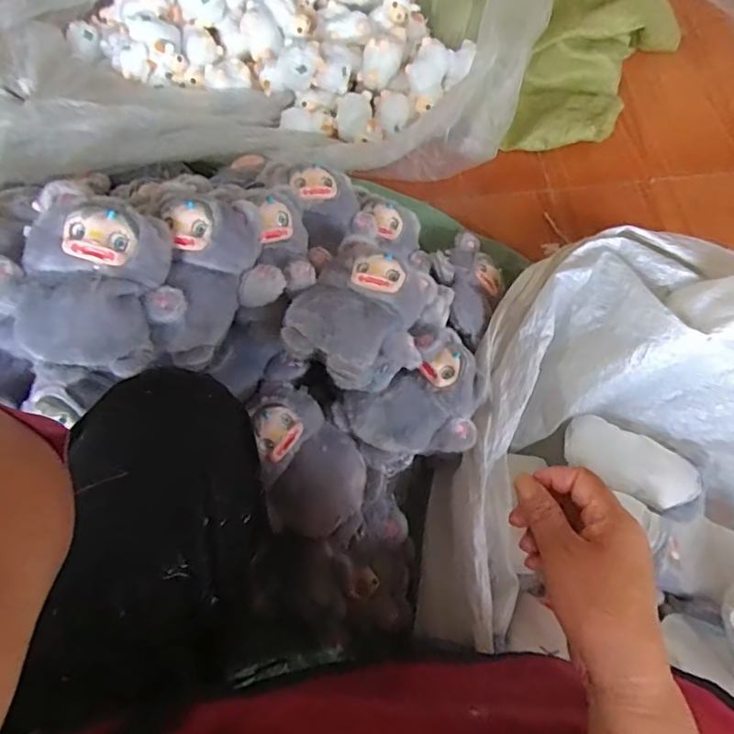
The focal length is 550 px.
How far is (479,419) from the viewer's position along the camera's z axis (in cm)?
70.9

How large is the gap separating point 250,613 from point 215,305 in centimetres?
36.8

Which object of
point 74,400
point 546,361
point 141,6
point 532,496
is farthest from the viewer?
point 141,6

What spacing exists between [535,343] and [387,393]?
22.8 centimetres

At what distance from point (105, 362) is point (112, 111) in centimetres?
53.0

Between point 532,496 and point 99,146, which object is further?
point 99,146

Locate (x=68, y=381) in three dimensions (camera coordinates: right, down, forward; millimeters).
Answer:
(-267, 13, 491)

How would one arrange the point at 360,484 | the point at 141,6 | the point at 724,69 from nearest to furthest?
the point at 360,484 → the point at 141,6 → the point at 724,69

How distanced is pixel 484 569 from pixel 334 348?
1.013ft

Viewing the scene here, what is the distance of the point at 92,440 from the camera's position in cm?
41.2

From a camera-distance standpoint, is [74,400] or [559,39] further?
[559,39]

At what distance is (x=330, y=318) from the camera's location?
56.8 centimetres

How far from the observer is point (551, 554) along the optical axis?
12.73 inches

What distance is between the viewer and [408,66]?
98.0 centimetres

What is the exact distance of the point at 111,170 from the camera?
2.837ft

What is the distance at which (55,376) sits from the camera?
483mm

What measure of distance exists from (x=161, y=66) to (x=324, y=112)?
0.954 ft

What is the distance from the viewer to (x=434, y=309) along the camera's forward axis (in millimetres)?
655

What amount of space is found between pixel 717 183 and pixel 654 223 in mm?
122

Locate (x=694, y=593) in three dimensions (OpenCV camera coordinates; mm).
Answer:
(413, 285, 692)

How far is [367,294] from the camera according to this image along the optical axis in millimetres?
621

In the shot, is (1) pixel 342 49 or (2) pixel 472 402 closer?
(2) pixel 472 402

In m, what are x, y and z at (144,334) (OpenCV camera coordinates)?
(-0.207, -0.030, 0.510)
